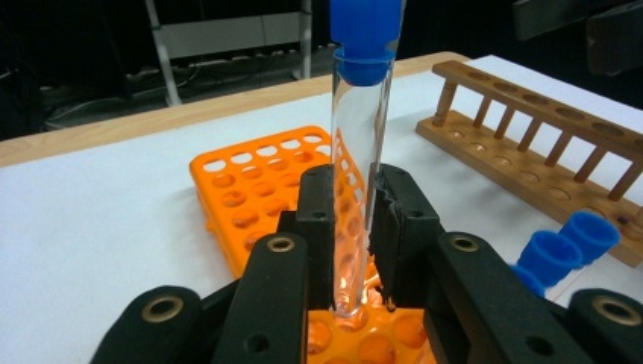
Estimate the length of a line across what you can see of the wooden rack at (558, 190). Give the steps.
True size ≈ 8.8 cm
Edges: (518, 194), (572, 108)
Size in the image = √((572 − 518)² + (194 − 108)²) = 102 px
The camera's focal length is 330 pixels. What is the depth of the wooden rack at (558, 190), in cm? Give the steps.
Depth = focal length × true size / size in the image = 330 × 8.8 / 102 = 28.5 cm
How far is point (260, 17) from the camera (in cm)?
166.0
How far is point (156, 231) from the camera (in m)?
0.268
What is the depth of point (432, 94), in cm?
49.7
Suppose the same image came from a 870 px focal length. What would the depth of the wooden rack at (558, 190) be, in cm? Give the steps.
Depth = focal length × true size / size in the image = 870 × 8.8 / 102 = 75.1 cm
